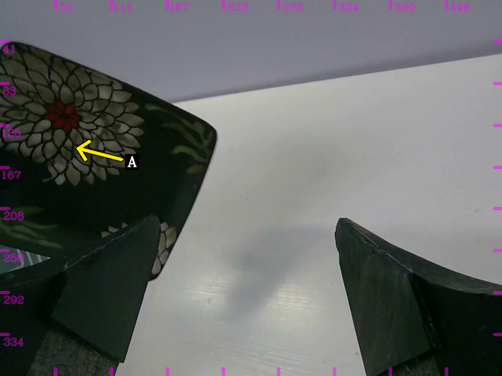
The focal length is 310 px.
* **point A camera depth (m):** 0.291
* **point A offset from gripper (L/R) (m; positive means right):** -0.166
